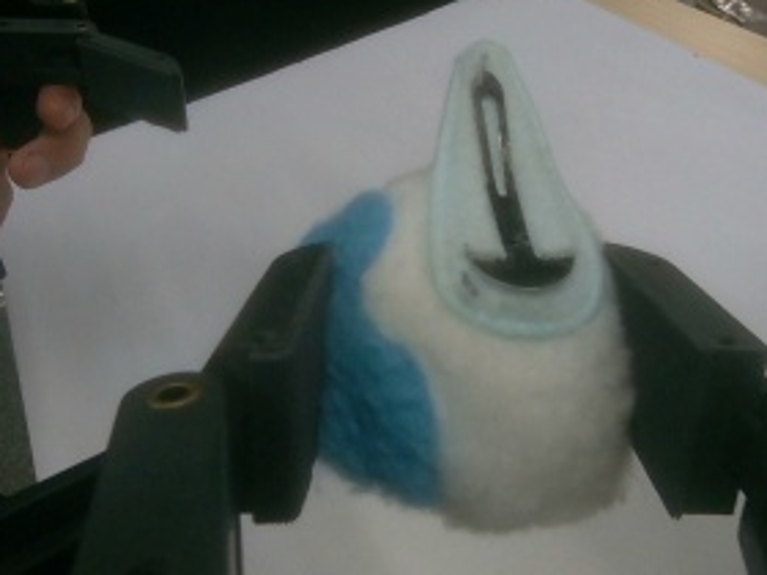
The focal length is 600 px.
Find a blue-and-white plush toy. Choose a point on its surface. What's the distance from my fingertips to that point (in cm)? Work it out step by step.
Where the fingertips would meet: at (459, 292), depth ~ 11.2 cm
Blue-and-white plush toy: at (475, 414), depth ~ 6.8 cm
Ahead = object depth - fingertip depth = 6.8 - 11.2 = -4.4 cm
Right of the fingertips ~ -0.2 cm
Down from the fingertips ~ 1.1 cm
Straight-line distance = sqrt(ahead**2 + right**2 + down**2) = sqrt((-4.4)**2 + (-0.2)**2 + 1.1**2) = 4.5 cm
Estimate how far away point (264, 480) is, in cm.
6.7
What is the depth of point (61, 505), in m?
0.062
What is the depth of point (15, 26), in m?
0.197
